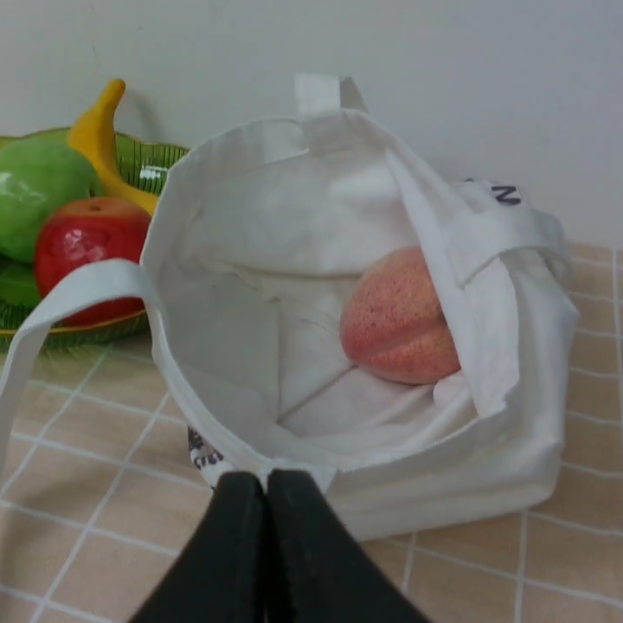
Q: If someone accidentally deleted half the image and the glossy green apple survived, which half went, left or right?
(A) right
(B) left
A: (A)
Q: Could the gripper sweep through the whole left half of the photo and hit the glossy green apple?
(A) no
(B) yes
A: (B)
